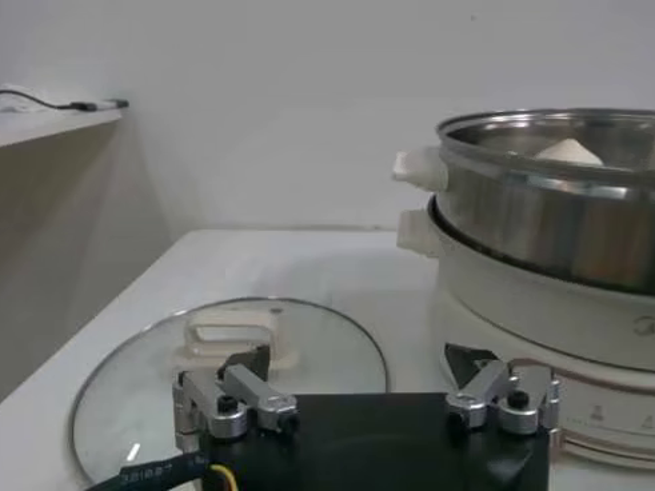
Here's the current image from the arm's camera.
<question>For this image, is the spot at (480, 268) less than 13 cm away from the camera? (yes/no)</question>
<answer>no</answer>
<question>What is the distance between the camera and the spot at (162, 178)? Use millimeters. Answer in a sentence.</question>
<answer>From the lens, the spot at (162, 178) is about 771 mm away.</answer>
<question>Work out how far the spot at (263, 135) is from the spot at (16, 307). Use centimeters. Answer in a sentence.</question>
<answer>The spot at (263, 135) and the spot at (16, 307) sit about 66 cm from each other.</answer>
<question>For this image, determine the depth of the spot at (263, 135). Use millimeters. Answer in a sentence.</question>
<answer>Along the camera's viewing axis, the spot at (263, 135) is 721 mm out.</answer>
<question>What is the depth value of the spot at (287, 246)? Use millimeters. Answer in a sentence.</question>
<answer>The spot at (287, 246) lies at roughly 708 mm from the camera.</answer>
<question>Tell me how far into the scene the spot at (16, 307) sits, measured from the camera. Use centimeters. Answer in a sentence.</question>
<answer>Measured from the camera, the spot at (16, 307) is 92 cm away.</answer>
